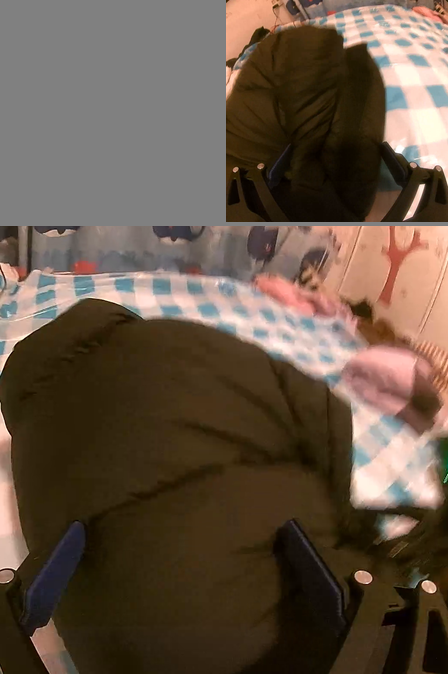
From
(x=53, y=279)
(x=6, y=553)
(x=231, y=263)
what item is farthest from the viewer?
(x=231, y=263)

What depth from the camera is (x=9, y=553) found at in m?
0.170

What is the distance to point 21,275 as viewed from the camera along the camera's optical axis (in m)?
0.582

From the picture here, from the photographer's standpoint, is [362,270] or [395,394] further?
[362,270]

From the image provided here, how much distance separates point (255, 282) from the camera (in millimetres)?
1023

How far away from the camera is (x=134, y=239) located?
72.3cm

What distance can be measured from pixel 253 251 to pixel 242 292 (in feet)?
1.240

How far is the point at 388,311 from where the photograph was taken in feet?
4.109

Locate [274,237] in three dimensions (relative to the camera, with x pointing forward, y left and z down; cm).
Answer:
(94.9, -28.1, -98.5)

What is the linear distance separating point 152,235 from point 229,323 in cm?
53.4

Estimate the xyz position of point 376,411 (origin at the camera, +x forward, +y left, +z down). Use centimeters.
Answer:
(60.3, -39.6, -9.6)

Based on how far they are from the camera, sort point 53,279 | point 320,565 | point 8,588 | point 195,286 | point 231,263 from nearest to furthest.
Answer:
point 8,588 < point 320,565 < point 53,279 < point 195,286 < point 231,263

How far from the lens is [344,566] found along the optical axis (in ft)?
0.271

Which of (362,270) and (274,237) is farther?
(362,270)

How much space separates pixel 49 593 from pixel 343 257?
1.898 m

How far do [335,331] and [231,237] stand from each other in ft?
1.915

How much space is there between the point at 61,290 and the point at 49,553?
786 millimetres

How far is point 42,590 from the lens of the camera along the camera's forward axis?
2.37 inches

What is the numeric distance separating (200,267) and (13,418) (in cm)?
109.3

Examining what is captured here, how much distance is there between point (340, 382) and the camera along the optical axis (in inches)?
25.60

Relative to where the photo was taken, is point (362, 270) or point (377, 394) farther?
point (362, 270)

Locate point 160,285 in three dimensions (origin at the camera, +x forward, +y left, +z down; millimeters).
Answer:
(689, 174, -502)

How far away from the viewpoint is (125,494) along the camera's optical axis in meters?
0.112
